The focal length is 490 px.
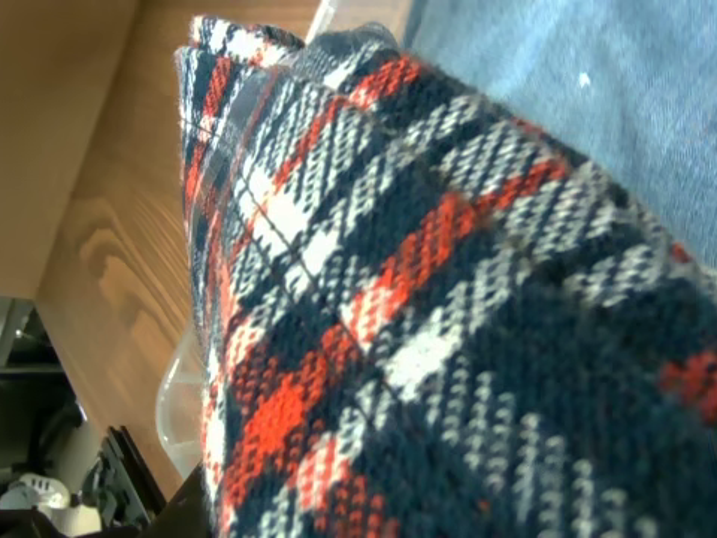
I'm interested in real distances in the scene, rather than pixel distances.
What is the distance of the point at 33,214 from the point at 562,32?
808mm

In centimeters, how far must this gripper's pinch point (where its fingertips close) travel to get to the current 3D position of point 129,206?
60.5

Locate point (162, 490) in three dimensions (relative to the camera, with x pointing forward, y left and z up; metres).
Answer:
(0.458, 0.192, -0.217)

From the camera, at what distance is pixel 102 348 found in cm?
59.7

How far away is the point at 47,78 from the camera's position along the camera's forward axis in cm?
67.8

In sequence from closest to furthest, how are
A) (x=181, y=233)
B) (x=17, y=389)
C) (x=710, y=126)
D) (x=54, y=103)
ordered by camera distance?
(x=710, y=126), (x=181, y=233), (x=54, y=103), (x=17, y=389)

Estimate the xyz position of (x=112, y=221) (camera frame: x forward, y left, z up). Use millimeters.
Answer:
(637, 337, 65)

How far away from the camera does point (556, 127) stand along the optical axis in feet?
0.690

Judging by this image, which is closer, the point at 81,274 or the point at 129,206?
the point at 129,206

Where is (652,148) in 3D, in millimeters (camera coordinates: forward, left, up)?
(183, -106, 44)

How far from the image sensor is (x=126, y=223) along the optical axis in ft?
2.003

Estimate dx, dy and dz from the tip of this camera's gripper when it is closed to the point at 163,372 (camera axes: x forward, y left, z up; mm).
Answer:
(407, 201, -76)

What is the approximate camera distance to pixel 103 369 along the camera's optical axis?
58.5 cm

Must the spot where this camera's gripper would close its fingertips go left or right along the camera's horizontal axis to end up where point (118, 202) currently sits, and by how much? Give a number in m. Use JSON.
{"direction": "left", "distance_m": 0.320}

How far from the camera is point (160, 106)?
0.604 metres

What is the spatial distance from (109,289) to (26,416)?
2.388 meters

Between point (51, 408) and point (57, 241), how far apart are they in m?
2.210

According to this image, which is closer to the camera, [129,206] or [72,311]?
[129,206]

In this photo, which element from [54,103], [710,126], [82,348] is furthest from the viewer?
[54,103]

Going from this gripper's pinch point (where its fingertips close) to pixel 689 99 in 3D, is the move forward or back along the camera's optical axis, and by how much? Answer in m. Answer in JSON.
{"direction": "forward", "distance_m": 0.083}

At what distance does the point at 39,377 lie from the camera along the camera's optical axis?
2.359 m

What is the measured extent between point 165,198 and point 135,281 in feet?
0.358

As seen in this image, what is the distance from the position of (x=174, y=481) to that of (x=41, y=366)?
2411 mm

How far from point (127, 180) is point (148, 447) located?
1.141 feet

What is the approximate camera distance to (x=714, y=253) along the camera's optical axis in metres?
0.177

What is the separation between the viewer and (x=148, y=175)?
0.593m

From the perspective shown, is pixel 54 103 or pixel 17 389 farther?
pixel 17 389
